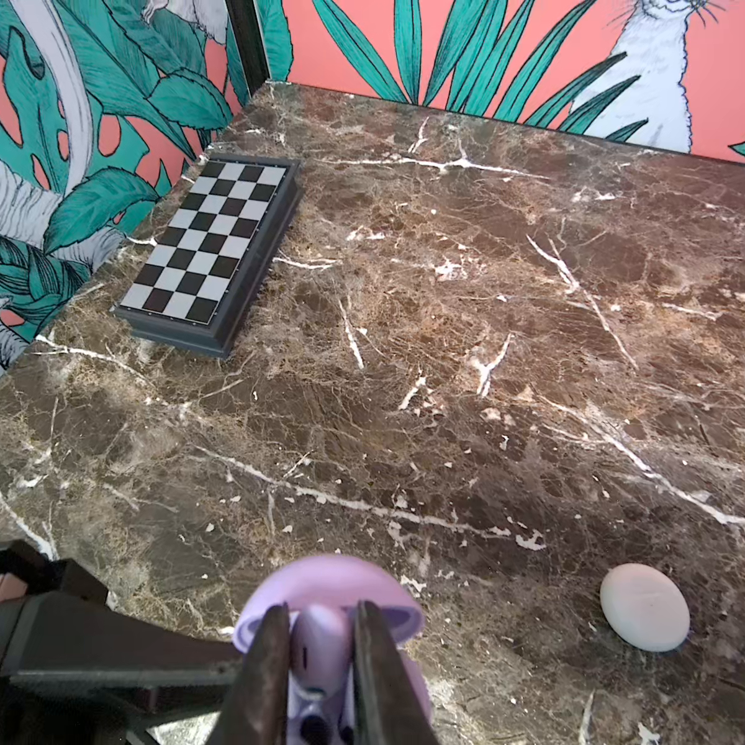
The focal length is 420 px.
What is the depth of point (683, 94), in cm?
46.6
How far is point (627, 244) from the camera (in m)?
0.429
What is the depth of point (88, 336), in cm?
48.5
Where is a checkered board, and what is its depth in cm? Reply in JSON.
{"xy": [192, 293], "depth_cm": 44.0}
